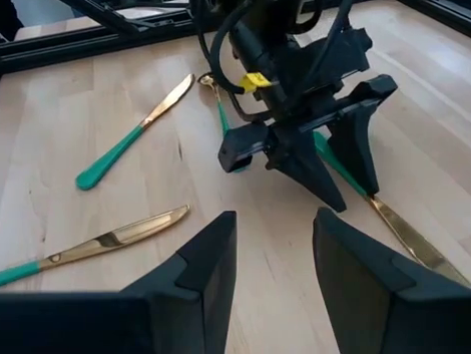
If this photo were flipped horizontally, would the slim green handle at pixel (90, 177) appear on the left or right side of the gripper? -> Right.
To measure how far the slim green handle is from the gripper, holding the tape's zero end at the slim green handle, which way would the tape run as seen from the camera, right or left? -> Right.
